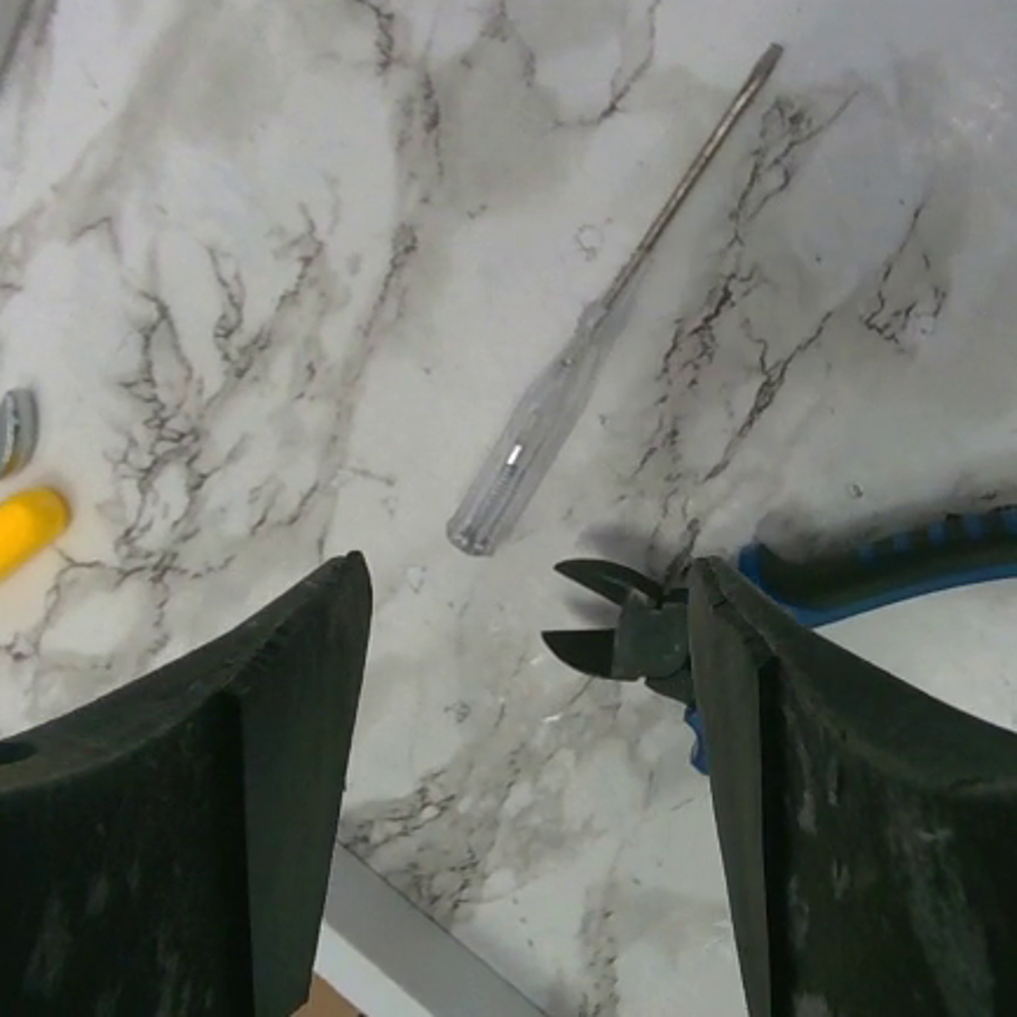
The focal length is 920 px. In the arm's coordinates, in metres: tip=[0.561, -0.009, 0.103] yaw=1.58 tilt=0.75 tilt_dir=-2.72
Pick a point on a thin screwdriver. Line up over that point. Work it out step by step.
Thin screwdriver: pixel (540, 425)
Where the gripper would land: (656, 477)
Gap right in the picture ≈ -0.030 m
Gap up in the picture ≈ 0.012 m
Picture right, in the arm's axes = (cos(yaw), sin(yaw)) = (cos(1.58), sin(1.58)) = (-0.009, 1.000)
Picture up, in the arm's axes = (-sin(yaw), cos(yaw)) = (-1.000, -0.009)
Move = gap right * picture right + gap up * picture up = -0.030 * (-0.009, 1.000) + 0.012 * (-1.000, -0.009) = (-0.012, -0.030) m
New position = tip + move = (0.561, -0.009) + (-0.012, -0.030) = (0.549, -0.039) m
Length of the move = sqrt((-0.012)^2 + (-0.030)^2) = 0.032 m
Lined up before the move (within 0.02 m)? 0.032 >= 0.02, so no
